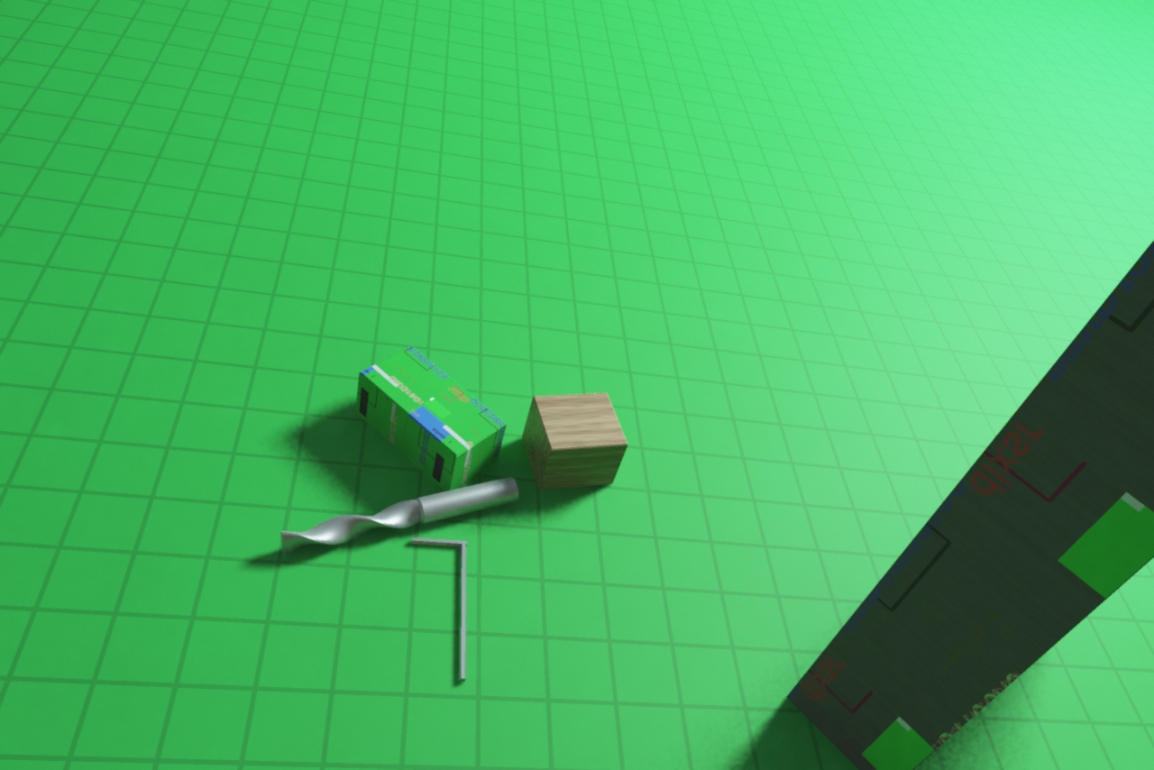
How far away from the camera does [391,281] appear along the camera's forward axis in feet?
1.790

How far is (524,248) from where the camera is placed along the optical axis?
598 mm

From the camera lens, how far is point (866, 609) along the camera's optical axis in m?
0.355

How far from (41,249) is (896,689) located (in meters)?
0.474

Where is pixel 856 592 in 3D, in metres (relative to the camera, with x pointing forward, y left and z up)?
(0.460, -0.138, -0.103)

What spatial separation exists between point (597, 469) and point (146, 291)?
25.8cm

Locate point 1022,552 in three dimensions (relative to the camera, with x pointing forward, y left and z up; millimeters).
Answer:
(298, -143, -54)

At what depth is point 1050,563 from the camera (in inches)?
11.51

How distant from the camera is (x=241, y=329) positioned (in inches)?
19.34

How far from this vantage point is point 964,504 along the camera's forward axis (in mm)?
307

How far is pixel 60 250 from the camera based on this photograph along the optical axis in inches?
19.79

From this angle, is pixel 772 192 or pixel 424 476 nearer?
pixel 424 476

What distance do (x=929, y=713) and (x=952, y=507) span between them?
0.306ft

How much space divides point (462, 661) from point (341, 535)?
0.256ft

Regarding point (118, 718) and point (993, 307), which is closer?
point (118, 718)

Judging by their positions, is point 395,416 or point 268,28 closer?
point 395,416

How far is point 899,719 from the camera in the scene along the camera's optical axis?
1.196 ft
